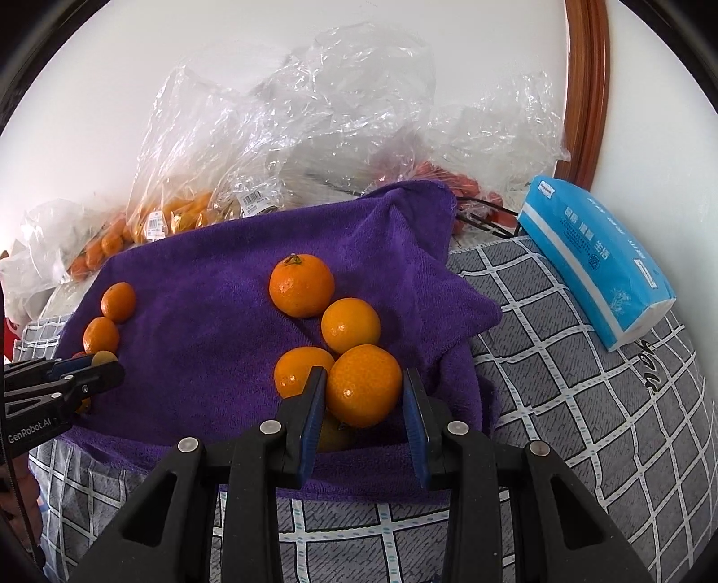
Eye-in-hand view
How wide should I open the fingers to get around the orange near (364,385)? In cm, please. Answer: 3.1 cm
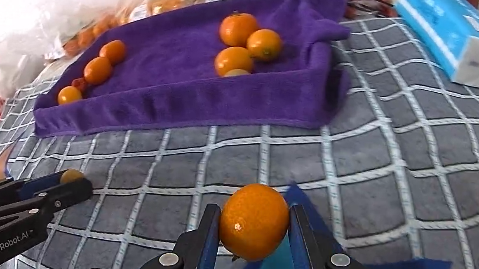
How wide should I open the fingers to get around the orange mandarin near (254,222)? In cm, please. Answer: 3.0 cm
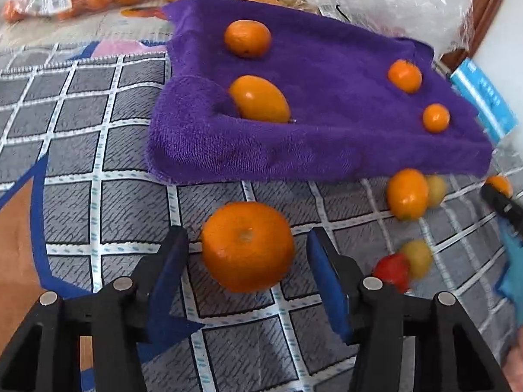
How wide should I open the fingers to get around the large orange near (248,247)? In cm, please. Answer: 3.7 cm
